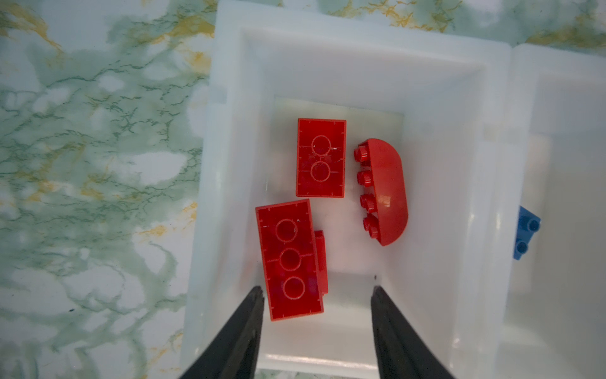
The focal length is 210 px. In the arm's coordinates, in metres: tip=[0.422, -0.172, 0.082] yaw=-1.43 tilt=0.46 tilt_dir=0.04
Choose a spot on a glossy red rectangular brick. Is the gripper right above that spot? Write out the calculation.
Glossy red rectangular brick: at (291, 259)
Going straight down, the gripper lands at: (311, 266)
Error right in the image ≈ -0.012 m
Error up in the image ≈ 0.004 m
Image right, in the arm's axes = (cos(yaw), sin(yaw)) = (cos(-1.43), sin(-1.43)) = (0.140, -0.990)
Image up, in the arm's axes = (-sin(yaw), cos(yaw)) = (0.990, 0.140)
Move = error right * image right + error up * image up = -0.012 * (0.140, -0.990) + 0.004 * (0.990, 0.140) = (0.002, 0.012) m
Target = tip + move = (0.422, -0.172) + (0.002, 0.012) = (0.424, -0.160) m
Length of the move = sqrt(0.002^2 + 0.012^2) = 0.012 m
Lined up (within 0.02 m)? 0.012 < 0.02, so yes
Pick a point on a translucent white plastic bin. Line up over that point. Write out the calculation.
Translucent white plastic bin: at (360, 65)
Going straight down, the gripper lands at: (311, 266)
Error right in the image ≈ 0.021 m
Error up in the image ≈ 0.097 m
Image right, in the arm's axes = (cos(yaw), sin(yaw)) = (cos(-1.43), sin(-1.43)) = (0.140, -0.990)
Image up, in the arm's axes = (-sin(yaw), cos(yaw)) = (0.990, 0.140)
Move = error right * image right + error up * image up = 0.021 * (0.140, -0.990) + 0.097 * (0.990, 0.140) = (0.099, -0.007) m
Target = tip + move = (0.422, -0.172) + (0.099, -0.007) = (0.521, -0.179) m
Length of the move = sqrt(0.099^2 + (-0.007)^2) = 0.099 m
Lined up already (within 0.02 m)? 0.099 >= 0.02, so no
